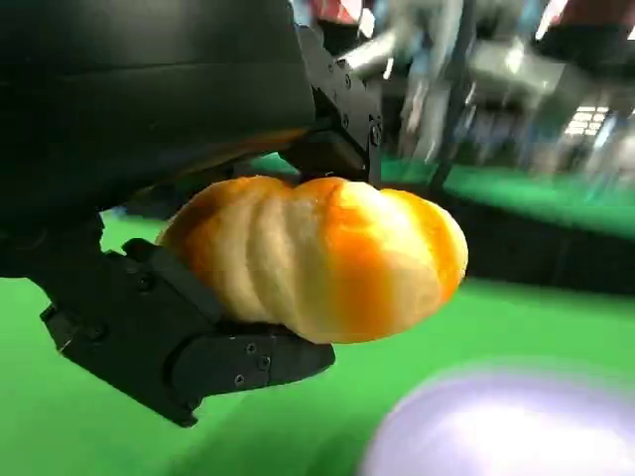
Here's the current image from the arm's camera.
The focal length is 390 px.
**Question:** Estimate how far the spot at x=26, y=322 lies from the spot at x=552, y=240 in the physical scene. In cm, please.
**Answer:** They're about 76.2 centimetres apart.

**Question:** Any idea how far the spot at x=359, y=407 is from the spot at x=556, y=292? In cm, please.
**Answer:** Roughly 65.3 centimetres.

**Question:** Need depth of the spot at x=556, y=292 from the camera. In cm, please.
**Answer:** I'd estimate 70.9 centimetres.

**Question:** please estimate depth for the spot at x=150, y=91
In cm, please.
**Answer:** Looks like 6.2 centimetres.

